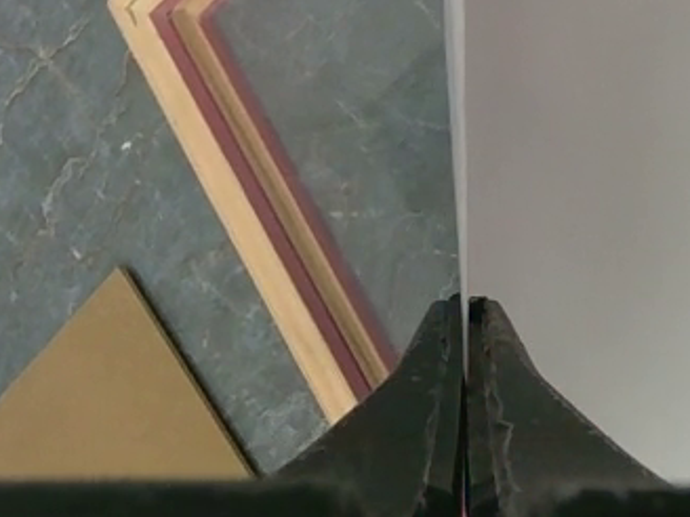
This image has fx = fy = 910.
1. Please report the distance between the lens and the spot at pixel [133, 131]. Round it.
14 in
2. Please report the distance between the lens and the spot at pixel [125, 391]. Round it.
15 in
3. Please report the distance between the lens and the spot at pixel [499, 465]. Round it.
3 in
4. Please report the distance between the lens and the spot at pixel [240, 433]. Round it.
14 in
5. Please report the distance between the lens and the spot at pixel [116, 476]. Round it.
16 in
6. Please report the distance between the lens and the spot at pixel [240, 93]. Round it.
12 in
